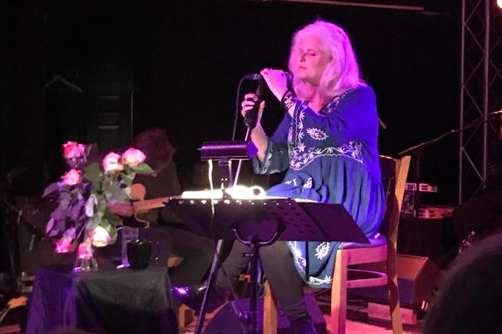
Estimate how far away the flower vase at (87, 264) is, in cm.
352.5
